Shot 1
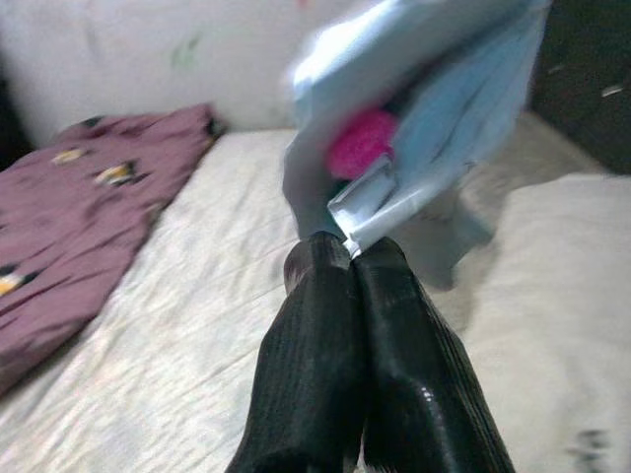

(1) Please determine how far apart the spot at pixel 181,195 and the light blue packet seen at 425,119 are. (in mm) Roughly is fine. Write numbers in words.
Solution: one thousand forty-nine millimetres
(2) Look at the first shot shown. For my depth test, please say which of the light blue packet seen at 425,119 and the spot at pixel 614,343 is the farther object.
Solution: the spot at pixel 614,343
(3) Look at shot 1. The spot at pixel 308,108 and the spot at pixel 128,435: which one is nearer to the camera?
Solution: the spot at pixel 308,108
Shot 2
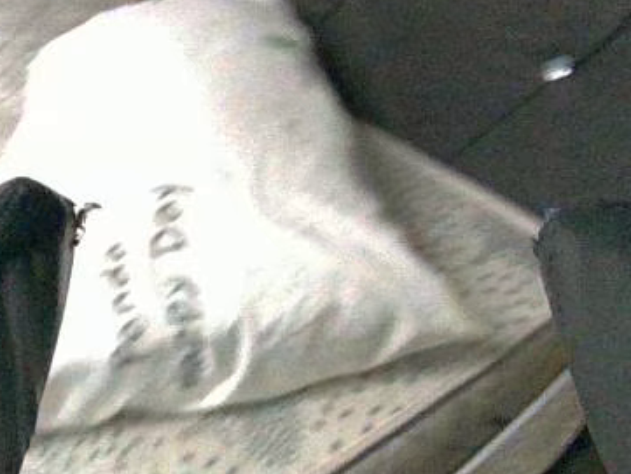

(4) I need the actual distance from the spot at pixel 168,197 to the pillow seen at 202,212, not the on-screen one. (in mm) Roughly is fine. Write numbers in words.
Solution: twenty-nine millimetres
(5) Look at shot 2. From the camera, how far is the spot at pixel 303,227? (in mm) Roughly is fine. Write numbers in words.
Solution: five hundred twenty-five millimetres
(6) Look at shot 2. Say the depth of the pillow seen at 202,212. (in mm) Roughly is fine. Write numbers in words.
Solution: five hundred eighteen millimetres
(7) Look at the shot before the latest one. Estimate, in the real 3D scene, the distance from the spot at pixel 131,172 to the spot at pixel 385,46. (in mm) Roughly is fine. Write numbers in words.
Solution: one thousand two hundred sixty-one millimetres
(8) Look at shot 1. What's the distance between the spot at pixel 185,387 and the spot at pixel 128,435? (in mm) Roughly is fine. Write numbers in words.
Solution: eighty-six millimetres
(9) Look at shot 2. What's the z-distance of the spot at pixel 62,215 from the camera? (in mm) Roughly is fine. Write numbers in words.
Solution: ninety-three millimetres
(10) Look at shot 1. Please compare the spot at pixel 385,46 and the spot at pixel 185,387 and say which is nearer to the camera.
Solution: the spot at pixel 385,46
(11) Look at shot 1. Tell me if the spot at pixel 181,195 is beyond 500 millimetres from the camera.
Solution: yes
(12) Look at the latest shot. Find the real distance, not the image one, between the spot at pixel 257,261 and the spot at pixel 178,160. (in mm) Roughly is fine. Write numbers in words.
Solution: one hundred eight millimetres
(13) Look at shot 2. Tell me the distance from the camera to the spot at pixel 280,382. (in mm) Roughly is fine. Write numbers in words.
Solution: five hundred forty-three millimetres
